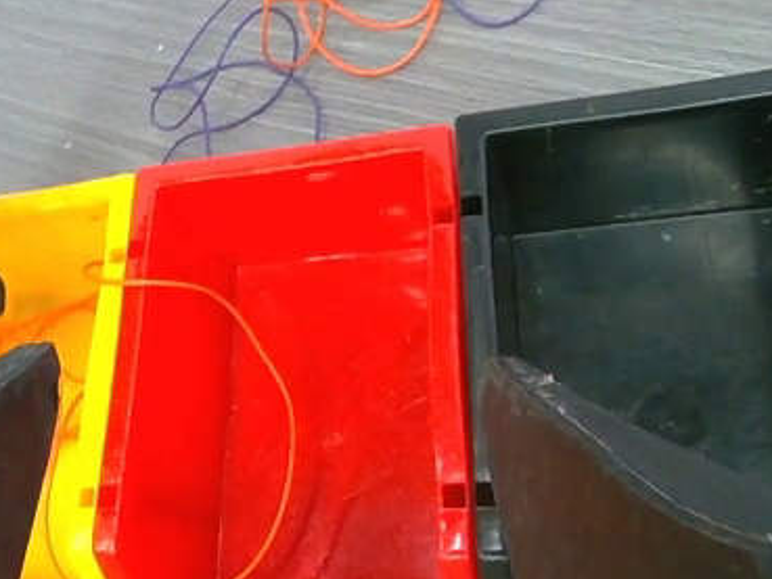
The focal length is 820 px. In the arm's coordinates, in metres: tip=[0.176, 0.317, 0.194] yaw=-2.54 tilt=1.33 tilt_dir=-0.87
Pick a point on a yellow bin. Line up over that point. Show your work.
Yellow bin: pixel (51, 239)
Where the gripper would land: (454, 522)
Gap right in the image ≈ -0.150 m
Gap up in the image ≈ 0.117 m
Image right, in the arm's axes = (cos(yaw), sin(yaw)) = (cos(-2.54), sin(-2.54)) = (-0.824, -0.566)
Image up, in the arm's axes = (-sin(yaw), cos(yaw)) = (0.566, -0.824)
Move = gap right × image right + gap up × image up = -0.150 × (-0.824, -0.566) + 0.117 × (0.566, -0.824) = (0.190, -0.012) m
Target = tip + move = (0.176, 0.317) + (0.190, -0.012) = (0.366, 0.305) m
Length of the move = √(0.190² + (-0.012)²) = 0.190 m
Lined up to begin with (within 0.02 m)? 0.190 ≥ 0.02, so no
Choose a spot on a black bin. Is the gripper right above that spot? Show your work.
Black bin: pixel (697, 251)
Where the gripper would land: (454, 522)
Gap right in the image ≈ 0.098 m
Gap up in the image ≈ 0.089 m
Image right, in the arm's axes = (cos(yaw), sin(yaw)) = (cos(-2.54), sin(-2.54)) = (-0.824, -0.566)
Image up, in the arm's axes = (-sin(yaw), cos(yaw)) = (0.566, -0.824)
Move = gap right × image right + gap up × image up = 0.098 × (-0.824, -0.566) + 0.089 × (0.566, -0.824) = (-0.030, -0.129) m
Target = tip + move = (0.176, 0.317) + (-0.030, -0.129) = (0.146, 0.188) m
Length of the move = √((-0.030)² + (-0.129)²) = 0.132 m
Lined up (within 0.02 m)? 0.132 ≥ 0.02, so no
